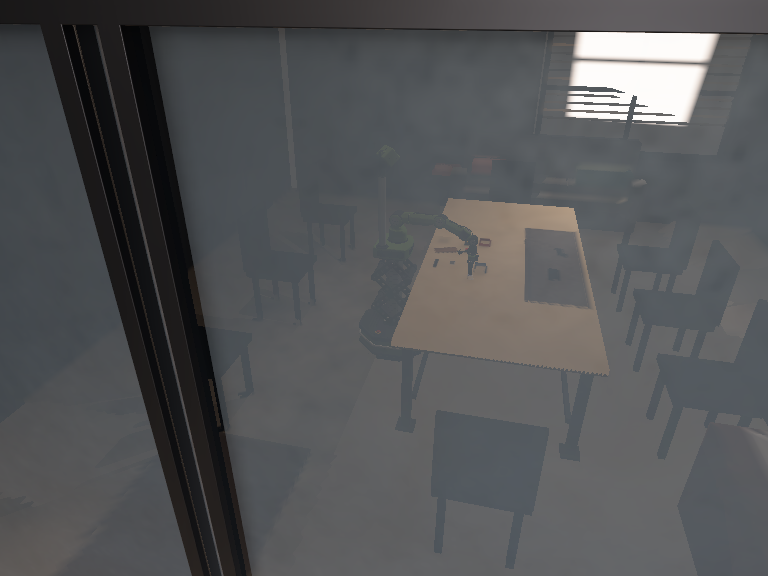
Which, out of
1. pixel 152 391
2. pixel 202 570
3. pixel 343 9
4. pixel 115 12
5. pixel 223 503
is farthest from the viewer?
pixel 202 570

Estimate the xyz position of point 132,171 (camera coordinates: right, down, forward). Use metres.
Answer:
(-0.376, -0.174, 0.793)

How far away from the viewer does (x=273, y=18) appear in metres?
0.644

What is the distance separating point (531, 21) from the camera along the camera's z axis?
58.3 centimetres

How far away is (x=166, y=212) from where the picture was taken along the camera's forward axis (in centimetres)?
83.3

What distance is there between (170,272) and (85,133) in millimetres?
238

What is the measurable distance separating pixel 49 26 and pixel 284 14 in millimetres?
342

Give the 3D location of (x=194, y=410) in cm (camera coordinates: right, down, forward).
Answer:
(-36.1, 23.3, 101.0)

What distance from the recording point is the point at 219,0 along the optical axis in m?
0.649

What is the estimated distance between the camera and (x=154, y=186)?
2.617ft

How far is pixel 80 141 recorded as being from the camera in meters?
0.790

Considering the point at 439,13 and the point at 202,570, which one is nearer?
the point at 439,13

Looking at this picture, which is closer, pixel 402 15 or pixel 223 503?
pixel 402 15

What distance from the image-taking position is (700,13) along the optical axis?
54.4 centimetres

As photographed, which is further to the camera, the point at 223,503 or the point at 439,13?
the point at 223,503

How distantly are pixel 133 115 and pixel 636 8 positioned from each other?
25.60 inches

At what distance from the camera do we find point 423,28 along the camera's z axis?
24.06 inches

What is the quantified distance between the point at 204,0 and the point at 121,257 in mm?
433

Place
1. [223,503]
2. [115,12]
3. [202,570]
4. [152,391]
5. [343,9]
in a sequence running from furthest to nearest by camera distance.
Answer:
[202,570], [223,503], [152,391], [115,12], [343,9]

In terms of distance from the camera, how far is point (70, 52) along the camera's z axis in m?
0.730

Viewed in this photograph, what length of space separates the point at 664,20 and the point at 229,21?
0.499 meters

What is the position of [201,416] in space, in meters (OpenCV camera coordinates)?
(-0.349, 0.246, 1.013)

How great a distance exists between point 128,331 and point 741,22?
3.230ft
